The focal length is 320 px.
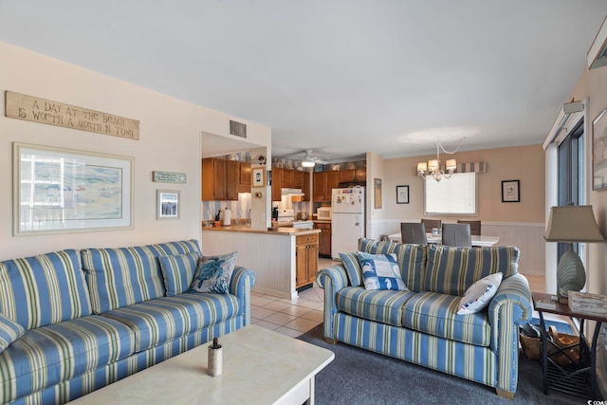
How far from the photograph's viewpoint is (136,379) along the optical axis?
1.58 meters

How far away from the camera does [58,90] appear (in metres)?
2.62

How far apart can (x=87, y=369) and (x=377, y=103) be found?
137 inches

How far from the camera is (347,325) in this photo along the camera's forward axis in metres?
2.84

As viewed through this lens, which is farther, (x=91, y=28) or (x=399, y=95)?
(x=399, y=95)

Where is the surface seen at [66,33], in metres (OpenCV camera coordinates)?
(-1.62, -1.16, 2.20)

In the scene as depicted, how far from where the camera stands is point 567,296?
2.18 m

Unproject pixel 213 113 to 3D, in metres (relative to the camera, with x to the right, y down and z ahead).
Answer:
(-1.10, -1.10, 3.95)

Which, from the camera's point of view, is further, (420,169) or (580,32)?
(420,169)

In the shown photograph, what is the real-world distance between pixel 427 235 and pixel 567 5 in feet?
11.8

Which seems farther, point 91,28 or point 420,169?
point 420,169

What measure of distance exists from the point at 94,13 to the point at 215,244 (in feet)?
11.8

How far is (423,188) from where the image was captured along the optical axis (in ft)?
23.0

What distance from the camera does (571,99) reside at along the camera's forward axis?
3.37 metres

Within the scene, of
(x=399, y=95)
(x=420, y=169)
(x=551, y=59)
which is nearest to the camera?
(x=551, y=59)

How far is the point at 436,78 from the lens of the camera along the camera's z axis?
2928 millimetres

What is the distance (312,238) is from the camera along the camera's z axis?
16.1 feet

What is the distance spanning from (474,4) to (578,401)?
8.32 feet

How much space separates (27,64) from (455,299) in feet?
12.6

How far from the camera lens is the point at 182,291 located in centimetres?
292

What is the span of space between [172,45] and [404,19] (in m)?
1.63

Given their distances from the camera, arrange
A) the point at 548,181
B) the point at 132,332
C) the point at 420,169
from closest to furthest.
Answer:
the point at 132,332 → the point at 548,181 → the point at 420,169

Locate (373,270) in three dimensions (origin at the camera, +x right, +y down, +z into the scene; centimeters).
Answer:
(66, 64, 302)
